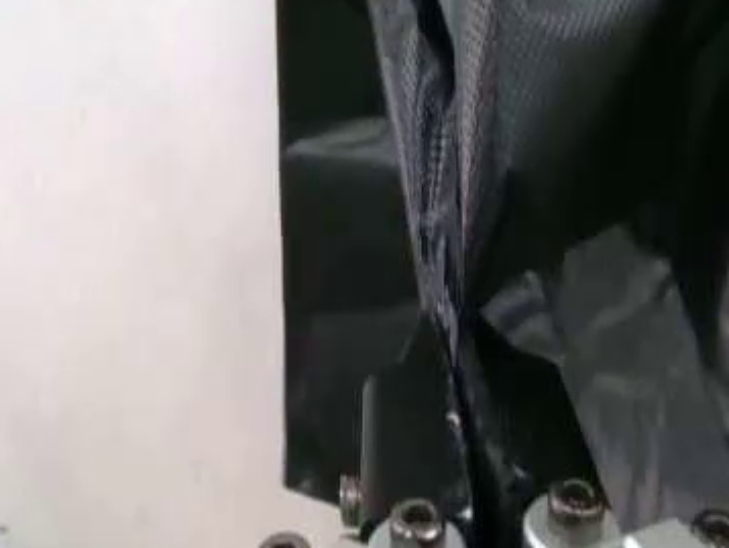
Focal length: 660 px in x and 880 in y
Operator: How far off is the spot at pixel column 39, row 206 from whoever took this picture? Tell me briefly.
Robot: Its depth is about 559 mm.
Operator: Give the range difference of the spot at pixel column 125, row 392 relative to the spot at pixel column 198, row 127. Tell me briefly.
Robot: It's 115 mm farther away.
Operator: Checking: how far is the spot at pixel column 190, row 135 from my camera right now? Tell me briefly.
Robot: Its depth is about 491 mm.
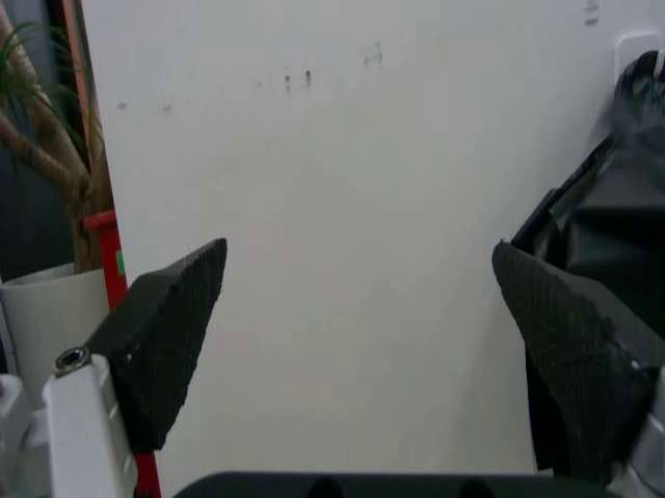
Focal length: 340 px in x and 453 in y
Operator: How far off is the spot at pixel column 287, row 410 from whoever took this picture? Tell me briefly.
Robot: Its depth is about 534 mm.
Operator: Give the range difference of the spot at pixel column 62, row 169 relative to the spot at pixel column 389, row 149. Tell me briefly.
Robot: It's 377 mm farther away.
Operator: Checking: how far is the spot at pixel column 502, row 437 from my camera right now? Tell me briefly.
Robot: Its depth is about 503 mm.
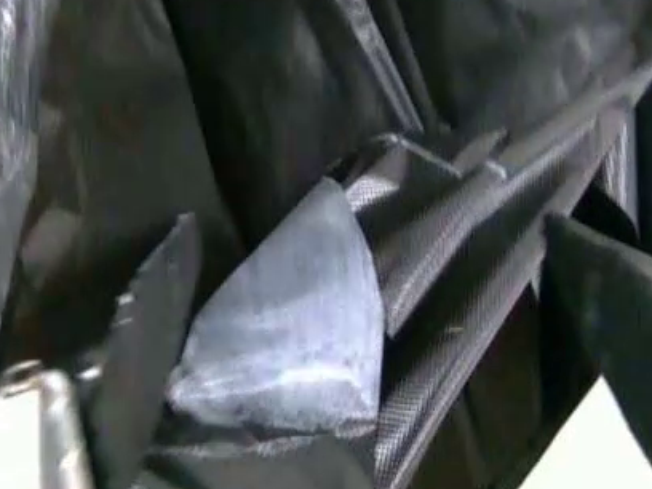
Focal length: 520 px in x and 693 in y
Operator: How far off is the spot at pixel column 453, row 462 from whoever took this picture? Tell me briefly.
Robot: Its depth is about 342 mm.
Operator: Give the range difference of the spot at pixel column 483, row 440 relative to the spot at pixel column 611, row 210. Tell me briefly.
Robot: It's 108 mm farther away.
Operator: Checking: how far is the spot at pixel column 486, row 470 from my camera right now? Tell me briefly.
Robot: Its depth is about 336 mm.
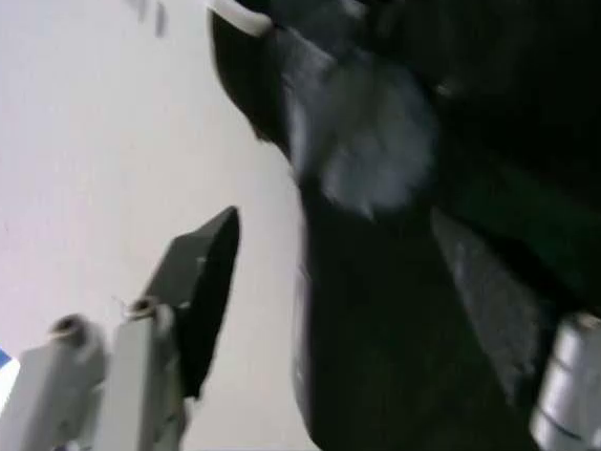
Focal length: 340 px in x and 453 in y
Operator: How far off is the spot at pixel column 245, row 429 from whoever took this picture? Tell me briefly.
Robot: Its depth is about 415 mm.
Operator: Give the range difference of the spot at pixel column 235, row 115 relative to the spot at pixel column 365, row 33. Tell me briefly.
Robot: It's 84 mm farther away.
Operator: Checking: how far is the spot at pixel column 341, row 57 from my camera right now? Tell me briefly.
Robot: Its depth is about 131 mm.
